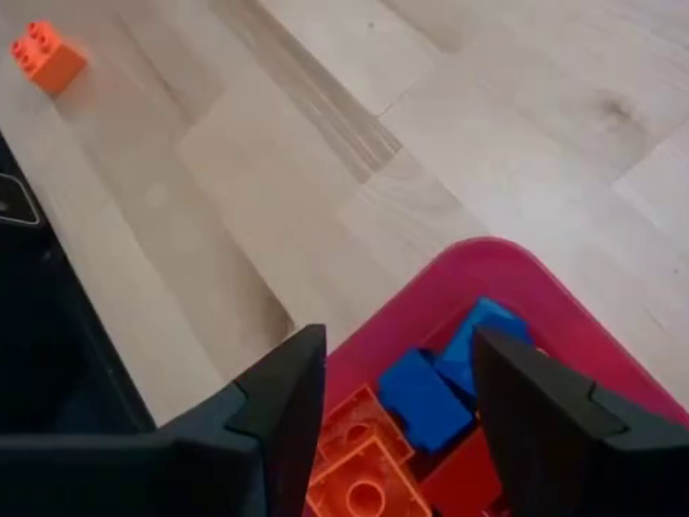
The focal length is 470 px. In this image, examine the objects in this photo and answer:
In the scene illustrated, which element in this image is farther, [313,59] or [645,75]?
[313,59]

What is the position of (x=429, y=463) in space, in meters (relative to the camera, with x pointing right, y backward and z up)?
(0.030, -0.162, -0.072)

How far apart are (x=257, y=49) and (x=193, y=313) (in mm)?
148

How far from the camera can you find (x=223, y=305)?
0.236 metres

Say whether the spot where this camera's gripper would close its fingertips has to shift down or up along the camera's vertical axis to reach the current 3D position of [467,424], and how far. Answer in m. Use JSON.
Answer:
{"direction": "down", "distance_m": 0.037}

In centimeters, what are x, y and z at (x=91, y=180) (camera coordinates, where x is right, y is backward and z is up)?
(-15.4, -28.5, 4.7)

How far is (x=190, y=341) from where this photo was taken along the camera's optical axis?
0.239 metres

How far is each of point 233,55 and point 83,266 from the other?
0.149 metres

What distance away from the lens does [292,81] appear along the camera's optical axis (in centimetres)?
24.7

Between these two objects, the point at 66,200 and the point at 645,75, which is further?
the point at 66,200

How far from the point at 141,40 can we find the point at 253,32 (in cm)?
8.2

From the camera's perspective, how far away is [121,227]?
0.883ft

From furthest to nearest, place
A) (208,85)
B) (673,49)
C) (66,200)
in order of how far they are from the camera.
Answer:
(66,200) > (208,85) > (673,49)

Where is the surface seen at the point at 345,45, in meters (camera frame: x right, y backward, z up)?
(0.000, -0.240, 0.110)

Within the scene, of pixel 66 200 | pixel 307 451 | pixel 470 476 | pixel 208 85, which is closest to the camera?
pixel 307 451

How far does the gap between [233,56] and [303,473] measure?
0.797 feet

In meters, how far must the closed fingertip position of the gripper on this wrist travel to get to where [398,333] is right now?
0.054

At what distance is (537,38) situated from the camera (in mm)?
206

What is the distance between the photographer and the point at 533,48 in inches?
8.09

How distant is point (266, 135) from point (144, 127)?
84mm

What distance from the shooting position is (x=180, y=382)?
0.236 metres

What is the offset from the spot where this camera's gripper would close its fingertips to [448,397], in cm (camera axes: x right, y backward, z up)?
(2.2, -4.9, -2.8)

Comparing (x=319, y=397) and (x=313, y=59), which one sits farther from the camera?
(x=313, y=59)

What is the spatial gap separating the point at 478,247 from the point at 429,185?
0.075 metres

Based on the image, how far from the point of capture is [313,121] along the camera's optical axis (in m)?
0.238

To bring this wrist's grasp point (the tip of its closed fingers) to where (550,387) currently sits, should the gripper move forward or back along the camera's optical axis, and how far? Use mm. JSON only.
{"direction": "back", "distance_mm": 37}

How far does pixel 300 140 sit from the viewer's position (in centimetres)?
23.8
